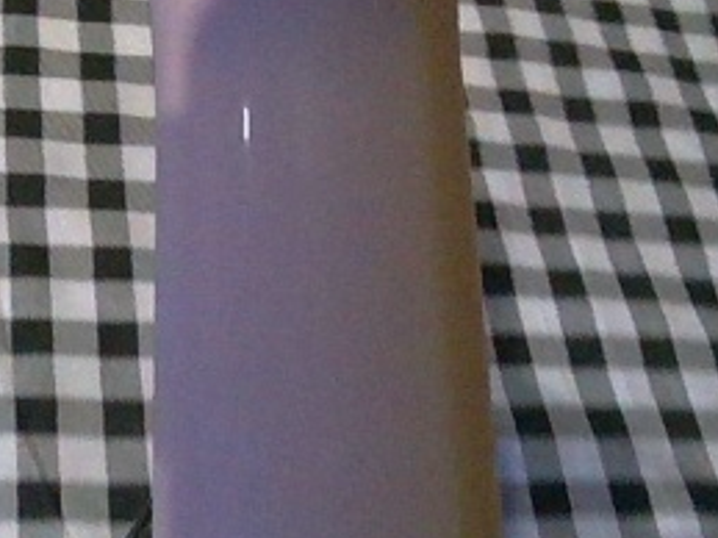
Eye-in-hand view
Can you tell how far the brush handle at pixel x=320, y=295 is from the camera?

2.8 in

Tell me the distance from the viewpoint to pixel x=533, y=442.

11.8 in

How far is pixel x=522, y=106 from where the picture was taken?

13.9 in

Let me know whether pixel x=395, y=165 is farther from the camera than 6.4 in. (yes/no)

No

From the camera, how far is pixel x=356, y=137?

3.0 in

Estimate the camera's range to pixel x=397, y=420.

2.8 in

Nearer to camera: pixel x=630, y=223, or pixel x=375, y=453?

Pixel x=375, y=453

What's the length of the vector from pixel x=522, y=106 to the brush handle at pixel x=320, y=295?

11.5 in

